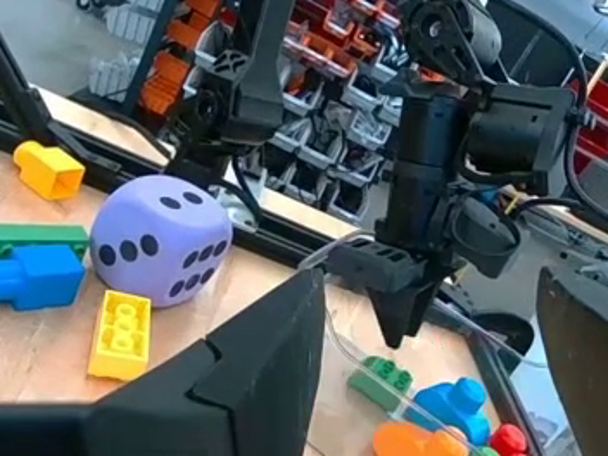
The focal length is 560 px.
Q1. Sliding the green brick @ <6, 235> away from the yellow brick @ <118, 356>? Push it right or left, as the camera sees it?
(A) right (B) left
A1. B

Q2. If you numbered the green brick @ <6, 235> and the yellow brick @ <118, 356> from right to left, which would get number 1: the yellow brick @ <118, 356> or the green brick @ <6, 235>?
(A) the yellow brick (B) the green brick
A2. A

